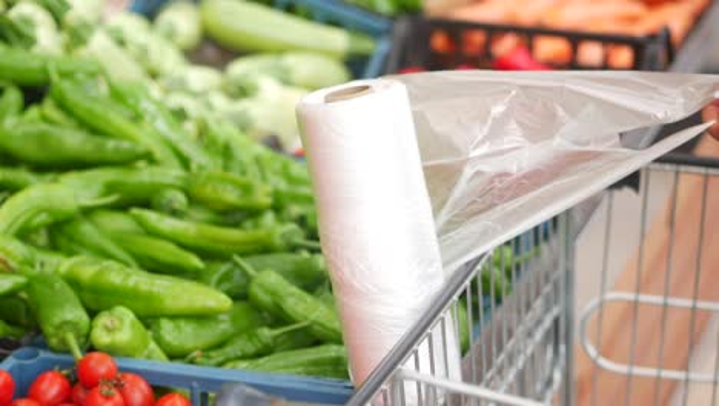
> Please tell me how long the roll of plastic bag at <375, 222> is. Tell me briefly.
0.28m end to end.
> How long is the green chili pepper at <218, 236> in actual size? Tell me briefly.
I'd say 0.20m.
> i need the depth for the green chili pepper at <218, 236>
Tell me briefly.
The depth is 1.99m.
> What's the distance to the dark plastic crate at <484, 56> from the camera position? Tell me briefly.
2.76m.
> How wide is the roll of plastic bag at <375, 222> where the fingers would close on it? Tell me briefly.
Just about 0.10m.
